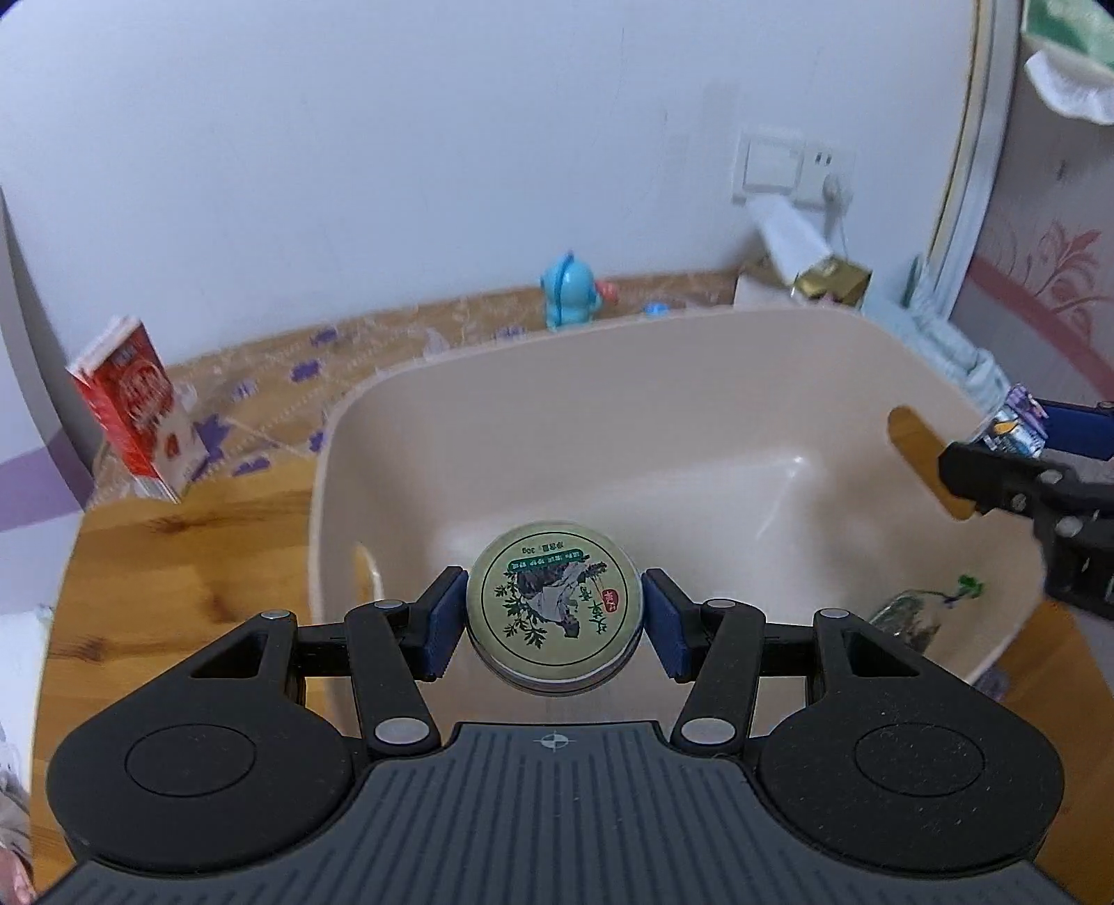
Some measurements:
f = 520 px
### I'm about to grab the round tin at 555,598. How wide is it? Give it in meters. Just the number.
0.045

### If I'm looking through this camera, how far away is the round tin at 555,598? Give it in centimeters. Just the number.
13.0

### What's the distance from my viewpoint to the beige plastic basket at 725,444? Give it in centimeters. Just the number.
31.1

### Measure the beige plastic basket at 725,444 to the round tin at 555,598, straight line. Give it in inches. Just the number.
8.4

